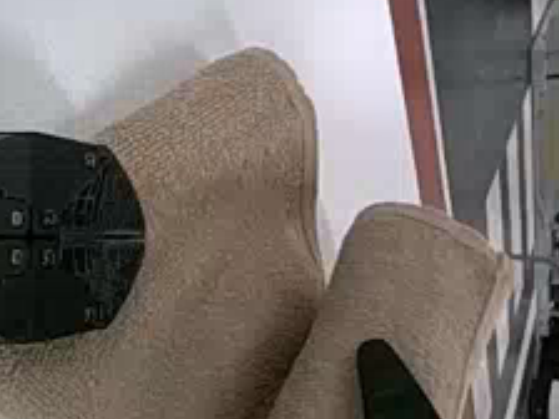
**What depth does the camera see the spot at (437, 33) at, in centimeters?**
291.3cm

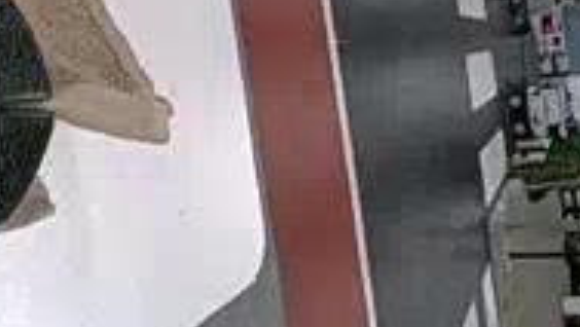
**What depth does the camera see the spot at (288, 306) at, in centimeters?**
259.0cm

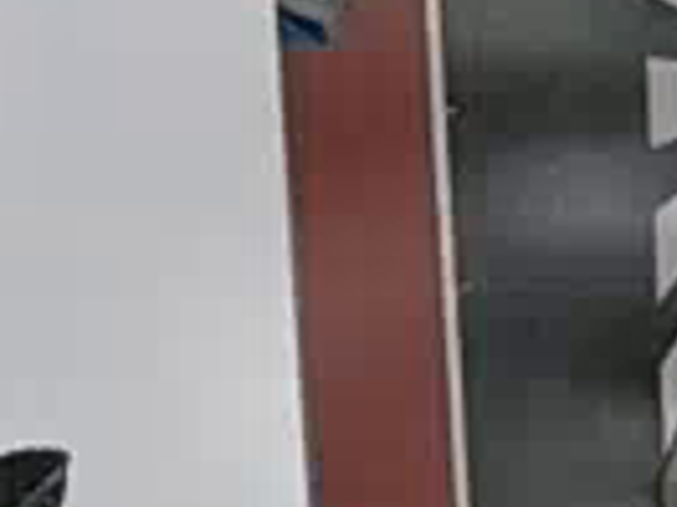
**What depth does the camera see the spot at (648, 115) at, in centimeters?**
640.8cm

